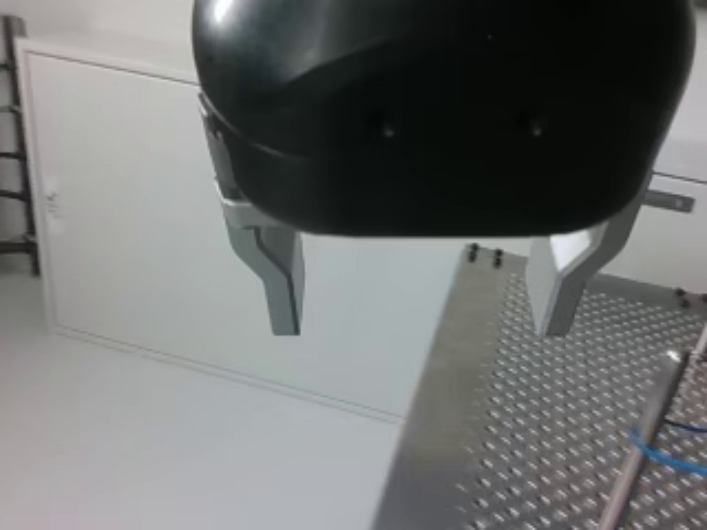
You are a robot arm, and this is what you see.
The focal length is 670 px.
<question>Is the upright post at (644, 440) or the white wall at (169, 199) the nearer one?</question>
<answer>The upright post is closest.</answer>
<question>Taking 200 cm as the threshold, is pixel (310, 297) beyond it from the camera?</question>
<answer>no</answer>
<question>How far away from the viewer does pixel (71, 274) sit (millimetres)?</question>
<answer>Around 1636 mm.</answer>
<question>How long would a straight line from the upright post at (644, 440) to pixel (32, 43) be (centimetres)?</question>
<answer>147 cm or so.</answer>
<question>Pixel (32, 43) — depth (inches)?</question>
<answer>56 in, roughly.</answer>
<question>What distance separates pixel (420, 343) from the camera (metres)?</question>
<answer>Maybe 1.46 m.</answer>
